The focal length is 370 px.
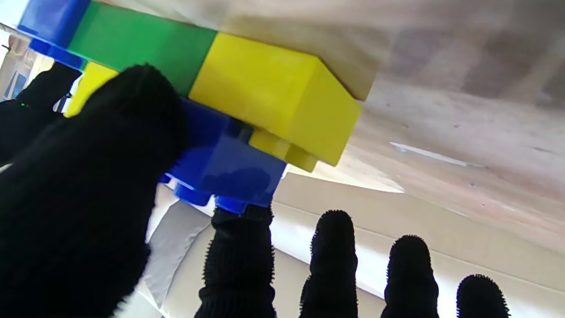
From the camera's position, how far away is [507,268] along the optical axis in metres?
0.380

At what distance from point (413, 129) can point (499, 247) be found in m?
0.365

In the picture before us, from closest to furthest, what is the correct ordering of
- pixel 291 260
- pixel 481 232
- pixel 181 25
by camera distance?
pixel 181 25
pixel 481 232
pixel 291 260

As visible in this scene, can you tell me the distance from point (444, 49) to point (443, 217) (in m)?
0.433

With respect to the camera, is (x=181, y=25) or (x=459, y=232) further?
(x=459, y=232)

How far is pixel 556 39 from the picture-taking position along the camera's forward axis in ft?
0.129

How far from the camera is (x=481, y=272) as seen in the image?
39.2cm

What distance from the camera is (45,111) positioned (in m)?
0.348

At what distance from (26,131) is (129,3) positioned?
299mm

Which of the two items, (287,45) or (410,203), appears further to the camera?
(410,203)

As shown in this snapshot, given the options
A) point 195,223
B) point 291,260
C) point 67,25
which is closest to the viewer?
point 67,25

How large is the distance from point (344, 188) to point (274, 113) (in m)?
0.479

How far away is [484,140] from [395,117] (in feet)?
0.081

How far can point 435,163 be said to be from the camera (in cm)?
15.5

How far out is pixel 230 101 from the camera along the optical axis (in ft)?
0.286

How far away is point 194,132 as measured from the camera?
0.086 meters

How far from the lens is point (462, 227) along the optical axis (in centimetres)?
42.2

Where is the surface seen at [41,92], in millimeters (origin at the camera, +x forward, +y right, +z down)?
(351, -220, -61)

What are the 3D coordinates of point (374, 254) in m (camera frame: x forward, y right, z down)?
(0.474, 0.124, 0.126)

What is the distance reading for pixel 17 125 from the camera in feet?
1.120

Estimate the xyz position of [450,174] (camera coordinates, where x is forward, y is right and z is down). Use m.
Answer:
(0.167, 0.080, 0.007)

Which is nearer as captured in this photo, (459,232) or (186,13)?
(186,13)
